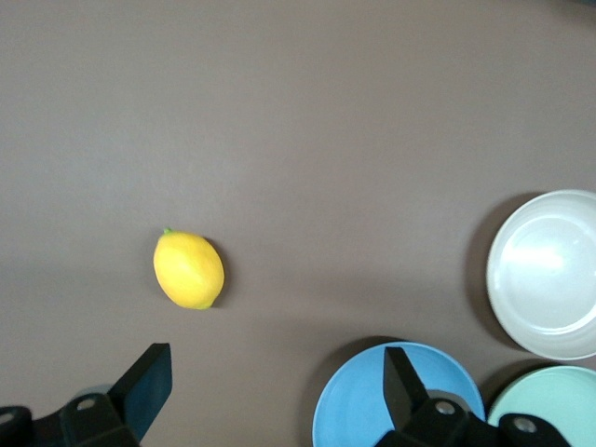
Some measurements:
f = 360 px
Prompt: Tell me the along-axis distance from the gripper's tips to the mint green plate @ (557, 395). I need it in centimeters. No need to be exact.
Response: 26 cm.

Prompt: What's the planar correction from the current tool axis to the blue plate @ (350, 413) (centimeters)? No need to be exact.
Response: 7 cm right and 18 cm down.

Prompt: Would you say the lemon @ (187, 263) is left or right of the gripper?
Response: Left.

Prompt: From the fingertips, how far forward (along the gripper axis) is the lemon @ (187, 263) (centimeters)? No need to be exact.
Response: 16 cm.

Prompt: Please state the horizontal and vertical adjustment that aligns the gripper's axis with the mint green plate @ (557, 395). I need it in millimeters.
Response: 320 mm right and 163 mm down.

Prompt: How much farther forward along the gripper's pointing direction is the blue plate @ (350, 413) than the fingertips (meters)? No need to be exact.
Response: 0.24 m.

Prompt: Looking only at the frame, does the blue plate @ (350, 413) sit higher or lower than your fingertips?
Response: Lower.

